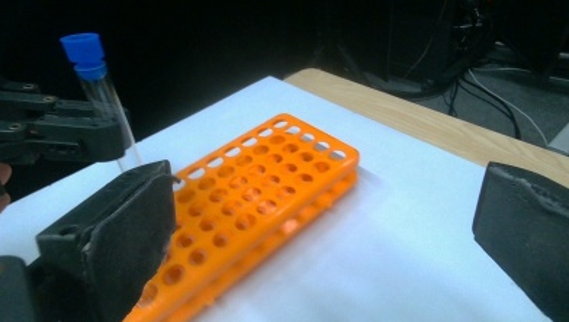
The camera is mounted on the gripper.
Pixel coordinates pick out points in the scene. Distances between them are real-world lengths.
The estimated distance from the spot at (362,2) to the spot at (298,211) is 131.8 cm.
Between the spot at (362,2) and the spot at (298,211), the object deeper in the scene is the spot at (362,2).
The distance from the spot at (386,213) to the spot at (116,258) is 28.2 cm.
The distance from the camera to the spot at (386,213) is 30.9 cm.
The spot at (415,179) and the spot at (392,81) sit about 131.4 cm from each other.
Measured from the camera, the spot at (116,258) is 6.3 cm away.
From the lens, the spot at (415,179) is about 33.7 cm away.
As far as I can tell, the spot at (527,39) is 143.0 cm from the camera.
